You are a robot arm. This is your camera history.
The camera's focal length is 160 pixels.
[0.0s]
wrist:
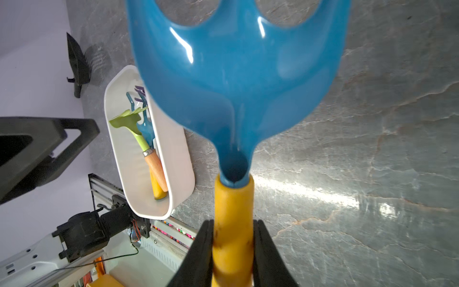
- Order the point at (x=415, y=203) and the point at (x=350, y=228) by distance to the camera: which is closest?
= point at (x=415, y=203)
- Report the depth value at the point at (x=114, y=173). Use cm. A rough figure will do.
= 51
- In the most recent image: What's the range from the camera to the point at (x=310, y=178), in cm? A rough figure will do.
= 20
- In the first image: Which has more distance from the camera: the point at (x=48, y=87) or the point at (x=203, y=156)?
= point at (x=48, y=87)
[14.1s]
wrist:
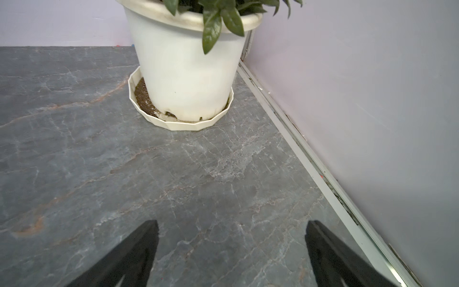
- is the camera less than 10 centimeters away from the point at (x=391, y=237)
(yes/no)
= No.
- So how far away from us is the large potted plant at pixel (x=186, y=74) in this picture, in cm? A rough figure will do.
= 17
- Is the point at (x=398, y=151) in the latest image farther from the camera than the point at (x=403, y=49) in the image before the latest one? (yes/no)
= Yes.
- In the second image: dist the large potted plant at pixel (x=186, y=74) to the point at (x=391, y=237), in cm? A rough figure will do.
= 33
